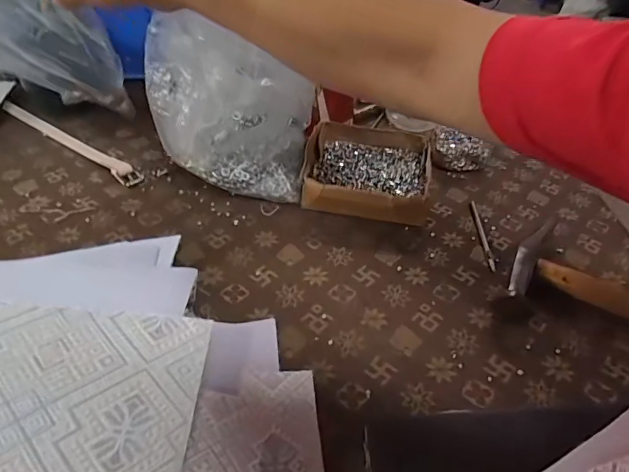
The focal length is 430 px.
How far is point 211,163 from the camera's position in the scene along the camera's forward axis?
0.440 meters

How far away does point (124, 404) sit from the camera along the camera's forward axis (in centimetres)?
23.5

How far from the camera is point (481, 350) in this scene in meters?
0.341

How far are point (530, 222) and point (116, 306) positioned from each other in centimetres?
39.8

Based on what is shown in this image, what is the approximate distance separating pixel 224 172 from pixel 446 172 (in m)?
0.259

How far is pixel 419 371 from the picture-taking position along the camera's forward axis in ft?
1.078

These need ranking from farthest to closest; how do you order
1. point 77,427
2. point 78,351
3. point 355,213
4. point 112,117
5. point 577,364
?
point 112,117 > point 355,213 > point 577,364 > point 78,351 > point 77,427

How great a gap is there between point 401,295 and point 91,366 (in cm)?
24.3

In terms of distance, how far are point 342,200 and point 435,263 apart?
111 mm

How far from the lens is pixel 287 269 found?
15.76 inches

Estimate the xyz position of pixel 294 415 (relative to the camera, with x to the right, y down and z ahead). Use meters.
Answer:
(-0.014, 0.125, 0.299)

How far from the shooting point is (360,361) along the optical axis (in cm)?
33.5

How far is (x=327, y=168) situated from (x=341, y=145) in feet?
0.159

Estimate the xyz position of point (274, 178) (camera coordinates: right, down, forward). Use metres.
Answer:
(-0.042, -0.061, 0.457)

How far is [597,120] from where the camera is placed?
218 millimetres

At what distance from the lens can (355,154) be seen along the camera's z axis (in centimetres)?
51.8

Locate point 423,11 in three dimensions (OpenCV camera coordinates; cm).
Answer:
(7.2, -14.9, 28.2)

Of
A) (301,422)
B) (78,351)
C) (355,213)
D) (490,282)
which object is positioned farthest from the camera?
(355,213)

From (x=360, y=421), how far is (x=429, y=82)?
0.239 metres

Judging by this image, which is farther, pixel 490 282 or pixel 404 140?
pixel 404 140

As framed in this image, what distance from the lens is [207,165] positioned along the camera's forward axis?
1.451 feet

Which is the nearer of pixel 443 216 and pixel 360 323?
pixel 360 323
